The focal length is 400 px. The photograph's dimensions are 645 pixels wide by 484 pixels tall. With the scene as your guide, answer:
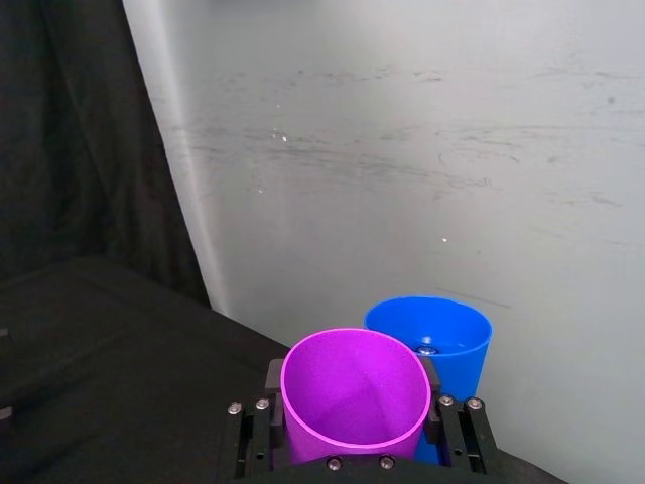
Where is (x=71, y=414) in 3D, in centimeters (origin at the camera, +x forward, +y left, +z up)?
(39.5, 25.2, -17.3)

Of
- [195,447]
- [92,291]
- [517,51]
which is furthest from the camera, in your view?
[92,291]

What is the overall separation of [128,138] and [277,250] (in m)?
0.393

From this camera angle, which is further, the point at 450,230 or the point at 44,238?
the point at 44,238

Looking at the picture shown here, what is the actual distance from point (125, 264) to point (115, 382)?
0.527m

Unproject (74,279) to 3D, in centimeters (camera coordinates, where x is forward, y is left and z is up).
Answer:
(66.8, 42.0, -6.3)

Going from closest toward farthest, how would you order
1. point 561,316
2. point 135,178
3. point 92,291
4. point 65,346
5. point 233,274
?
point 65,346 < point 561,316 < point 92,291 < point 135,178 < point 233,274

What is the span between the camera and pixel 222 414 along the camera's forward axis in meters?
0.383

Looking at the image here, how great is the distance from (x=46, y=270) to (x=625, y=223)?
894 millimetres

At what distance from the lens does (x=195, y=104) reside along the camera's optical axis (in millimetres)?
868

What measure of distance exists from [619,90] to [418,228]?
0.306m

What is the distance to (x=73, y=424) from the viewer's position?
1.260 ft

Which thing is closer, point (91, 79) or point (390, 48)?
point (390, 48)

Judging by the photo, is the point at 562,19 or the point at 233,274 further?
the point at 233,274

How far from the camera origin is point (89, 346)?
1.629 ft

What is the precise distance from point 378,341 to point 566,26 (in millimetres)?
461

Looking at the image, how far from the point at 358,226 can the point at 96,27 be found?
61.3 centimetres

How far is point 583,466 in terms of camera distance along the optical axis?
61.7 centimetres

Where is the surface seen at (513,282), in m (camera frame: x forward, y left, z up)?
(0.576, -0.280, -0.059)

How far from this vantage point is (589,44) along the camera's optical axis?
428mm

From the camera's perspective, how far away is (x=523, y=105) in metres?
0.486

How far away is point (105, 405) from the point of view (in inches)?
15.83

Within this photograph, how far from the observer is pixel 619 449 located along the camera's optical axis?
571 millimetres
